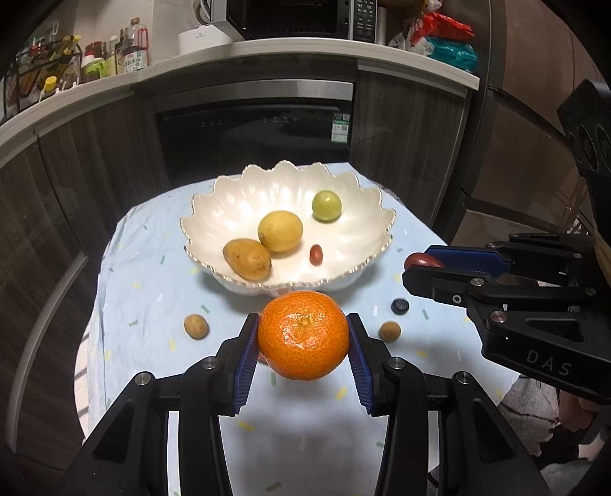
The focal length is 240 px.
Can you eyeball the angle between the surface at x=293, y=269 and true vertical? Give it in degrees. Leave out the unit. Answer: 88
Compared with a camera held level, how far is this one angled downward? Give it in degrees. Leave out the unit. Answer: 42
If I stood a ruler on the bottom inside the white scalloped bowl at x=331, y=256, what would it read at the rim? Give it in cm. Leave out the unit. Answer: 6.1
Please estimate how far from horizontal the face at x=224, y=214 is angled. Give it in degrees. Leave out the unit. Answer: 46
